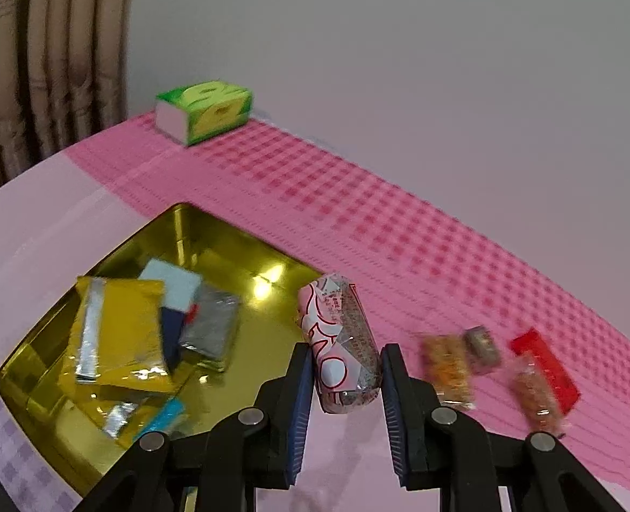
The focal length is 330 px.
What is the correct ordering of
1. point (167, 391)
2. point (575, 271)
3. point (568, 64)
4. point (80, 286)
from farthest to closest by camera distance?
point (575, 271), point (568, 64), point (80, 286), point (167, 391)

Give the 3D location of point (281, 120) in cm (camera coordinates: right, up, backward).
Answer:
(-6.2, 23.6, -54.3)

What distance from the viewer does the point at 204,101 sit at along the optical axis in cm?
43.4

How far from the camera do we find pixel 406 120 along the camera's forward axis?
0.434 meters

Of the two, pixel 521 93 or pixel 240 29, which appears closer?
pixel 521 93

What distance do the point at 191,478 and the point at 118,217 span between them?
34.2 centimetres

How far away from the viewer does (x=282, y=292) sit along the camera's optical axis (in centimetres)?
30.4

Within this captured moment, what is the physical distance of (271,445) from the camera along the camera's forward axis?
0.229ft

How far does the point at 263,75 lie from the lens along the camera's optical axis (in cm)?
51.1

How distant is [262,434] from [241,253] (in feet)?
0.779

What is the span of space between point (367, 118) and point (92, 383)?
0.468 metres

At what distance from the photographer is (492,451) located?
62 mm

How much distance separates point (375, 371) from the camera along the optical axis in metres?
0.110

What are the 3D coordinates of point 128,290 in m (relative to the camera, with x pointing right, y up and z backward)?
(-0.135, -0.023, -0.211)

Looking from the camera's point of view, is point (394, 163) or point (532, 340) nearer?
point (532, 340)

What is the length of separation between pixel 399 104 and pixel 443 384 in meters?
0.372

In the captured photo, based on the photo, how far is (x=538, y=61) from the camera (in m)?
0.290

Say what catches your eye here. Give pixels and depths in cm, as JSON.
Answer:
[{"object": "red packet", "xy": [545, 368], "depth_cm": 28.7}, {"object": "green tissue box", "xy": [206, 110], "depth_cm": 43.4}, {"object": "pink-and-white wrapped snack roll", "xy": [340, 349], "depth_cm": 11.4}, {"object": "gold-lined tin", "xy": [219, 236], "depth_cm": 30.0}]
